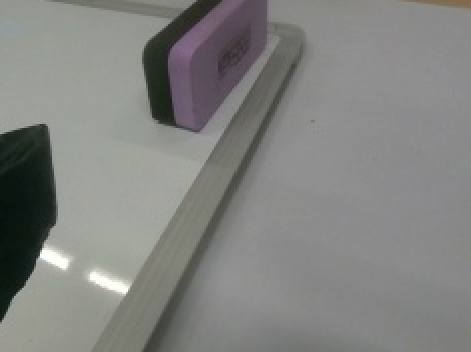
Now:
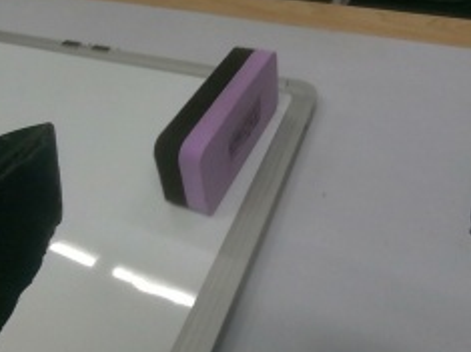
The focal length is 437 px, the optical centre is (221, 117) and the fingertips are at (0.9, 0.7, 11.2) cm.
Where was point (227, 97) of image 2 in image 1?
[218, 13]
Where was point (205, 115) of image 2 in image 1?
[195, 26]
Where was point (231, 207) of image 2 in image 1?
[219, 125]
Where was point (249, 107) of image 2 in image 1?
[239, 29]
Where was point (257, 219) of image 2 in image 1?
[246, 135]
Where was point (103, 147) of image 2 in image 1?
[87, 75]
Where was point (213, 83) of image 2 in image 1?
[203, 4]
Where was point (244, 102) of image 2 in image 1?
[234, 21]
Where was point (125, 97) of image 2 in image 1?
[110, 35]
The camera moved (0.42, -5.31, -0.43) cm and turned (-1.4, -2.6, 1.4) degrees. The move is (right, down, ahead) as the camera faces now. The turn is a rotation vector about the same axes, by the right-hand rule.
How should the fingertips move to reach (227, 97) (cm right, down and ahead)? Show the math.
Match in image 1: (218, 13)
Lens distortion: small
With the camera's turn undone = (218, 13) rotated by (1.4, 2.6, -1.4) degrees = (235, 1)
Disparity in y = 1 − 97 = -96 px
Pixels from centre = 1 − 117 = -116 px
Depth = (focal length × move down − pixels from centre × move ahead) ÷ disparity = (437 × (-5.31) − (-116) × (-0.43)) ÷ (-96) = (-2320.47 − 49.88) ÷ (-96) = -2370.35 ÷ (-96) = 24.7 cm
Right of the camera = (x − centre x) × depth ÷ focal length = (227 − 221) × 24.7 ÷ 437 = 0.3 cm
Down from the camera = (y − centre y) × depth ÷ focal length = (97 − 117) × 24.7 ÷ 437 = -1.1 cm
Offset = (right, down, depth) − fingertips = (0.3, -1.1, 24.7) − (0.9, 0.7, 11.2) = (-0.6, -1.8, 13.5) cm
Would the fingertips close on that exact spot? no
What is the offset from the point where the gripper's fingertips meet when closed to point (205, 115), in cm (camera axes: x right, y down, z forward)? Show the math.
Match in image 1: (195, 26)
Lens distortion: small
With the camera's turn undone = (195, 26) rotated by (1.4, 2.6, -1.4) degrees = (212, 15)
Disparity in y = 15 − 115 = -100 px
Pixels from centre = 15 − 117 = -102 px
Depth = (focal length × move down − pixels from centre × move ahead) ÷ disparity = (437 × (-5.31) − (-102) × (-0.43)) ÷ (-100) = (-2320.47 − 43.86) ÷ (-100) = -2364.33 ÷ (-100) = 23.6 cm
Right of the camera = (x − centre x) × depth ÷ focal length = (205 − 221) × 23.6 ÷ 437 = -0.9 cm
Down from the camera = (y − centre y) × depth ÷ focal length = (115 − 117) × 23.6 ÷ 437 = -0.1 cm
Offset = (right, down, depth) − fingertips = (-0.9, -0.1, 23.6) − (0.9, 0.7, 11.2) = (-1.8, -0.8, 12.4) cm
Would the fingertips close on that exact spot? no
